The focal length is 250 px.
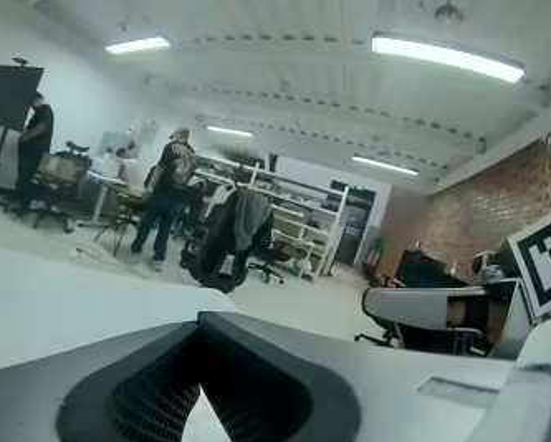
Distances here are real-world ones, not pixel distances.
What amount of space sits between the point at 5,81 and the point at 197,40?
93.38 inches

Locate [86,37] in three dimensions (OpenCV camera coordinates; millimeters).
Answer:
(-2649, -2813, 2403)

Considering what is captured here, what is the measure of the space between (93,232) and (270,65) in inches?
125.07

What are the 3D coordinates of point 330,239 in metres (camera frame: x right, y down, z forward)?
(1.005, 0.336, 4.836)

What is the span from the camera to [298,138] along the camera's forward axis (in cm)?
490.4

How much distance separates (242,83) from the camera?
3.547 m

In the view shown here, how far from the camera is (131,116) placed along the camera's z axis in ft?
12.033

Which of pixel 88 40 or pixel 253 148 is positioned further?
pixel 253 148

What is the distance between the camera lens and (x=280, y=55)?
2.362 m

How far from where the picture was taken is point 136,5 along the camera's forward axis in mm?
1877

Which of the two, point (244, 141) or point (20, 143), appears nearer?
point (20, 143)

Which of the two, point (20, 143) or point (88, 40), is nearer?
point (20, 143)

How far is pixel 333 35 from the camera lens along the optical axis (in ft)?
6.948

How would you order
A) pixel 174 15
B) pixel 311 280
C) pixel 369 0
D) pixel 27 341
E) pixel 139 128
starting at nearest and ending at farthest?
pixel 27 341, pixel 369 0, pixel 174 15, pixel 139 128, pixel 311 280

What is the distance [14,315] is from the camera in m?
0.268

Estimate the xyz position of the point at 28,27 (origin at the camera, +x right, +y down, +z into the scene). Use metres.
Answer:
(-2.988, -2.546, 1.571)

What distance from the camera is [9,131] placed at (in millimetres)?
1851

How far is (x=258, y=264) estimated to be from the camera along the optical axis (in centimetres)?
427.8

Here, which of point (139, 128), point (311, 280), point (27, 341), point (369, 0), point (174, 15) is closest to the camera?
point (27, 341)

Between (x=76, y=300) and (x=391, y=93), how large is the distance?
11.444 ft

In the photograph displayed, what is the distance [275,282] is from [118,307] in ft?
11.856

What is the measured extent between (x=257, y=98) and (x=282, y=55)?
1.550 m

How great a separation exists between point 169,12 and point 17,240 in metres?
2.901
